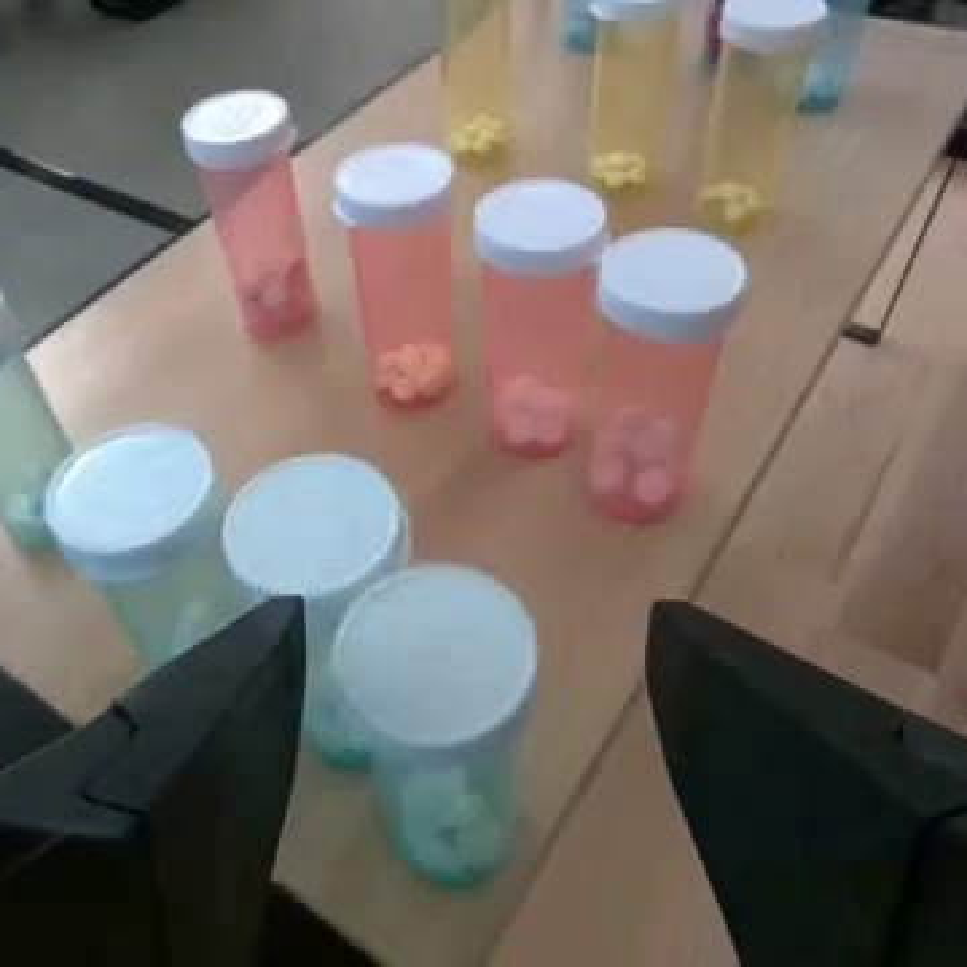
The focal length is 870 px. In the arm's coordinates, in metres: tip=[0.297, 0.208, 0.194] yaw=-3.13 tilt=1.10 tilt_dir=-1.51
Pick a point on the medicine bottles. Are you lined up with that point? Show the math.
Medicine bottles: at (541, 339)
Spot straight below the gripper: (494, 652)
Error right in the picture ~ 0.014 m
Error up in the picture ~ 0.090 m
Picture right, in the arm's axes = (cos(yaw), sin(yaw)) = (cos(-3.13), sin(-3.13)) = (-1.000, -0.012)
Picture up, in the arm's axes = (-sin(yaw), cos(yaw)) = (0.012, -1.000)
Move = error right * picture right + error up * picture up = 0.014 * (-1.000, -0.012) + 0.090 * (0.012, -1.000) = (-0.013, -0.090) m
New position = tip + move = (0.297, 0.208) + (-0.013, -0.090) = (0.284, 0.118) m
Distance to move = sqrt((-0.013)**2 + (-0.090)**2) = 0.091 m
Lined up (within 0.02 m)? 0.091 >= 0.02, so no
